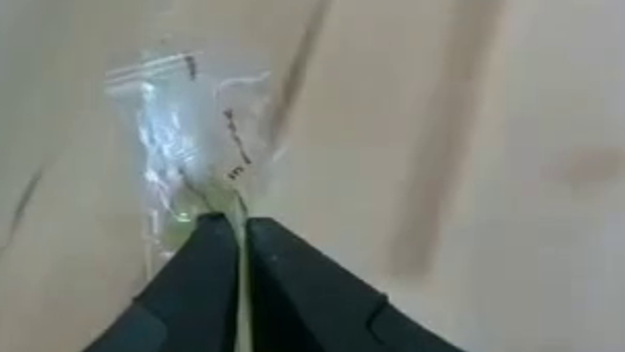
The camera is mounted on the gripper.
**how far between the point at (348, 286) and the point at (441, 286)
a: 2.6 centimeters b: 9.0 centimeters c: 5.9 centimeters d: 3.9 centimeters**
b

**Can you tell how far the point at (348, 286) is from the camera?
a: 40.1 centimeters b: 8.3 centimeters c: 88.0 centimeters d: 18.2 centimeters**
b

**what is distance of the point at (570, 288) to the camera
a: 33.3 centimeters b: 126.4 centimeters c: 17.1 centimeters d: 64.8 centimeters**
c

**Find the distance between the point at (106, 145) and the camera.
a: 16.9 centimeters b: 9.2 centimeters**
a

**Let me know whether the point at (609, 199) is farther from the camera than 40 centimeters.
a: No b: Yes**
a

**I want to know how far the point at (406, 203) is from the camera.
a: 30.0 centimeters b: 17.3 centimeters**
b

